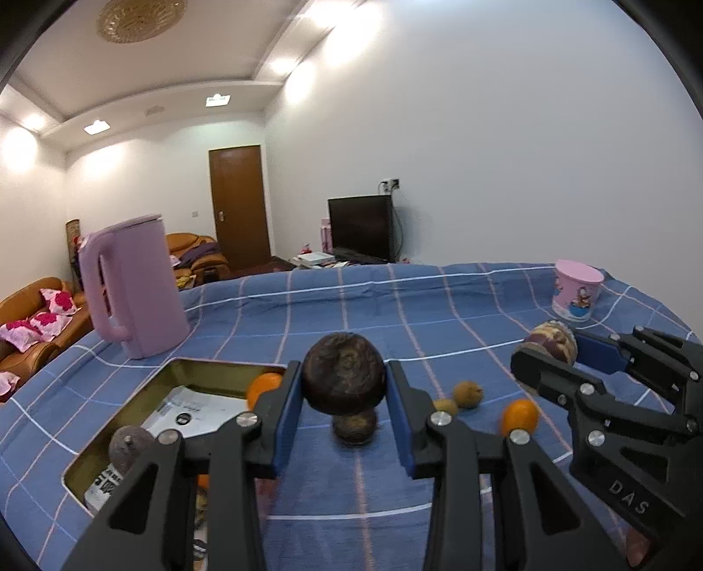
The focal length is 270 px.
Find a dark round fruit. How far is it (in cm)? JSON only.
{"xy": [342, 367], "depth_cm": 11.0}
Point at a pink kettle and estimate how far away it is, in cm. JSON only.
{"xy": [147, 319], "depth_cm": 33.4}
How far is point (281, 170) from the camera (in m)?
3.38
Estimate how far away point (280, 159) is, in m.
3.35
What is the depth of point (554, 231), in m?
0.85
